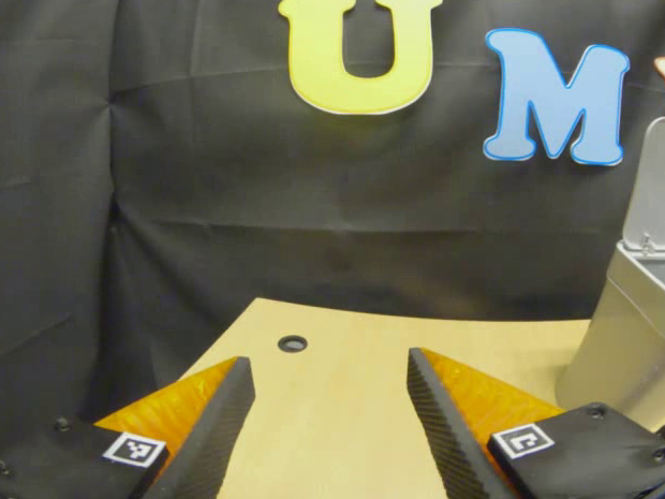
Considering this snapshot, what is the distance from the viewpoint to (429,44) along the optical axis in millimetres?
565

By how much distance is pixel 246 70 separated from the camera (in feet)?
2.13

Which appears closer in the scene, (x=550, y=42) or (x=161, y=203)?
(x=550, y=42)

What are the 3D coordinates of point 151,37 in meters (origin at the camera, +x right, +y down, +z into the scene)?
(-0.472, -0.613, 0.633)

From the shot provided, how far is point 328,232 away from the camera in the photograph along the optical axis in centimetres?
76.2

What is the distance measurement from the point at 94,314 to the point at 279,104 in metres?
0.84

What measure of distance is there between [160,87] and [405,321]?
862 millimetres

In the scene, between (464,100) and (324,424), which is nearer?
(324,424)

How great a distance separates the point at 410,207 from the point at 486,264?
235mm

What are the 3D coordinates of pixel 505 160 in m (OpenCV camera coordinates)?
(0.367, -0.201, 0.632)

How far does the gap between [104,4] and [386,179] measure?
0.97 metres

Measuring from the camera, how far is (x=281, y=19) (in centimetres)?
59.3

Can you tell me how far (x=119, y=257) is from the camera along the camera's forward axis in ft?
2.96

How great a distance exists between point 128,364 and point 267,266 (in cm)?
68.8

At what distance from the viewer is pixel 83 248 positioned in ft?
2.50

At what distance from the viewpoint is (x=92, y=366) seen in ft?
2.64

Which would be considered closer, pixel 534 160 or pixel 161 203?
pixel 534 160

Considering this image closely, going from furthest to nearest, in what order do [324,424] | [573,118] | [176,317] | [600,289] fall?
1. [176,317]
2. [600,289]
3. [573,118]
4. [324,424]

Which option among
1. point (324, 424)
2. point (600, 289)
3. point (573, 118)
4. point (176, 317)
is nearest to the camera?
point (324, 424)

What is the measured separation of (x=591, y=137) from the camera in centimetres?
56.7

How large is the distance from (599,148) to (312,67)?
0.68 metres

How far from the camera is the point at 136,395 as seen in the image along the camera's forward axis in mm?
996

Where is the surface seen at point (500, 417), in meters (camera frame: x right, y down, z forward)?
(0.053, 0.062, 0.087)
